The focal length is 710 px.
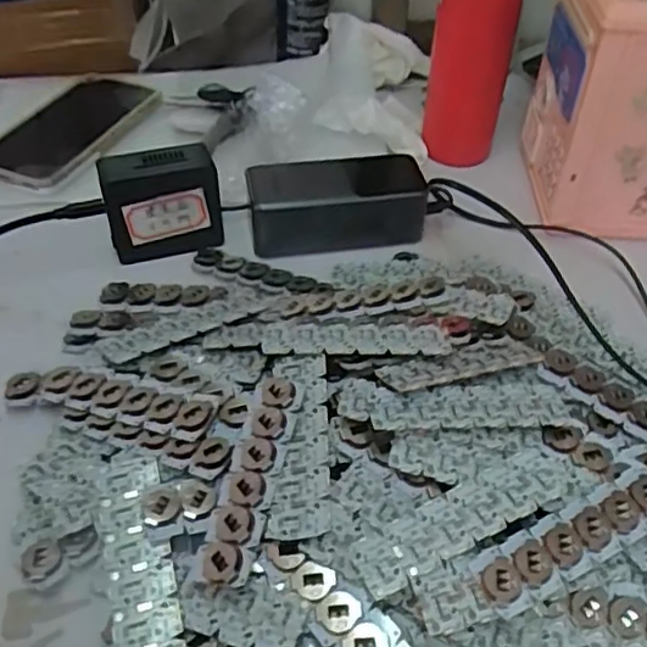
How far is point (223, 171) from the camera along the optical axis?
0.555m

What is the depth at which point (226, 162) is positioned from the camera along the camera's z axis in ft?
1.850

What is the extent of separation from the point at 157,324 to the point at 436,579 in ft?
0.760

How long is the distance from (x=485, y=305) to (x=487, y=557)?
6.69 inches

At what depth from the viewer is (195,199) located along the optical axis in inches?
19.52

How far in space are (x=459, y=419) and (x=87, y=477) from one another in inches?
7.77

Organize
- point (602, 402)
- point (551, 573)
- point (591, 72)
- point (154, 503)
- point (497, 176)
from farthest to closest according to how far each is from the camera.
point (497, 176) → point (591, 72) → point (602, 402) → point (154, 503) → point (551, 573)

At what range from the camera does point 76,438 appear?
400mm

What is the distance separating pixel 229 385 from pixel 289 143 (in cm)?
21.0

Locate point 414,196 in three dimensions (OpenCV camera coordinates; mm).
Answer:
(67, -94, 516)

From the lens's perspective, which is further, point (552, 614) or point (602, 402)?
point (602, 402)

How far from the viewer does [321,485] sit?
354 millimetres

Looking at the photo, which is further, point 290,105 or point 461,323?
point 290,105

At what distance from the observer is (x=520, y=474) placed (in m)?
0.353

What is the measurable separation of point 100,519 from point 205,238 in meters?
0.229

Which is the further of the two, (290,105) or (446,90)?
(446,90)

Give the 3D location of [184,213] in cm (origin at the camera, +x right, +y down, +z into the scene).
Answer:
(-9.8, -7.8, 50.1)

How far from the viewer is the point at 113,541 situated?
13.81 inches

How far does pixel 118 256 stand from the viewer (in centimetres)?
51.1

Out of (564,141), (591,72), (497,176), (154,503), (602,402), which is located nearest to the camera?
(154,503)

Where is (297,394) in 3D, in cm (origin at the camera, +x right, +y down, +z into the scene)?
(-1.4, 3.8, 38.2)

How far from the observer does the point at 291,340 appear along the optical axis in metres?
0.414

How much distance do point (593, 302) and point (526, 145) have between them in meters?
0.181
